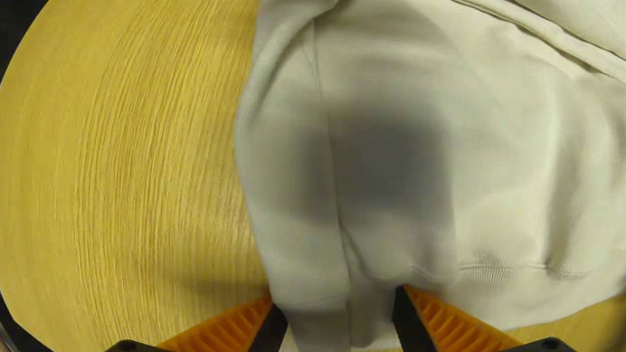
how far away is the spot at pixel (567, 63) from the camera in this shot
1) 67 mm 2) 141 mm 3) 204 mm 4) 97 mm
2) 141 mm
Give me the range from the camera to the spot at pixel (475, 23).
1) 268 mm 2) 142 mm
2) 142 mm
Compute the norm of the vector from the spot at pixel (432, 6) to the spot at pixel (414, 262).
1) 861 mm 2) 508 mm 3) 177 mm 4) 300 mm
3) 177 mm
